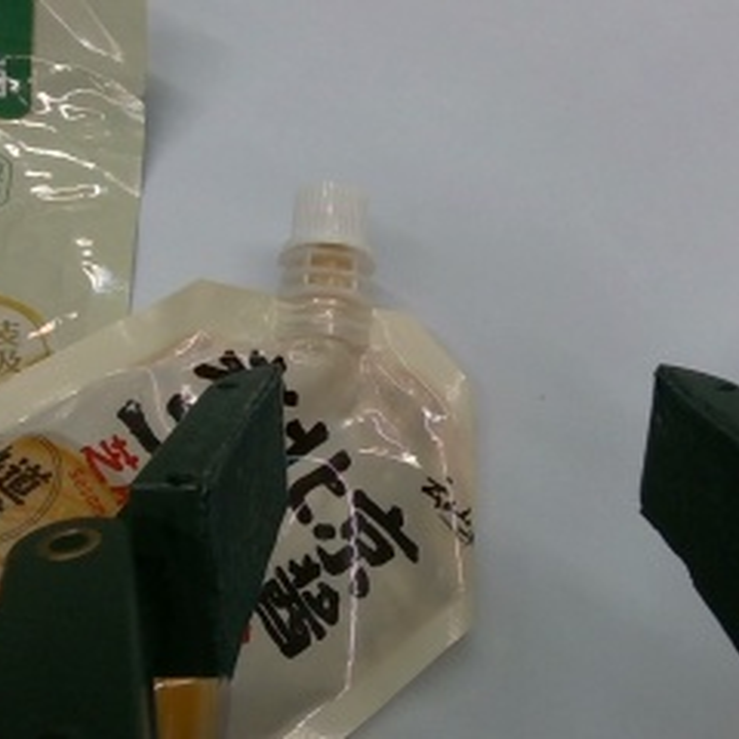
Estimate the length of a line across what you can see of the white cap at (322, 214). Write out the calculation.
Actual size ≈ 1.9 cm
Endpoints: (293, 212), (363, 218)
Size in the image = √((363 − 293)² + (218 − 212)²) = 70 px
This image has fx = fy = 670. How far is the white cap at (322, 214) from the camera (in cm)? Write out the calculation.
Depth = focal length × actual size ÷ size in the image = 670 × 1.9 ÷ 70 = 18.2 cm
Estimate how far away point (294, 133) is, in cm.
19.8
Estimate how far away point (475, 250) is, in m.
0.19
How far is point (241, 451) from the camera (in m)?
0.08
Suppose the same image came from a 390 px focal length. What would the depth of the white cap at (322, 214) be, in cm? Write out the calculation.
Depth = focal length × actual size ÷ size in the image = 390 × 1.9 ÷ 70 = 10.6 cm
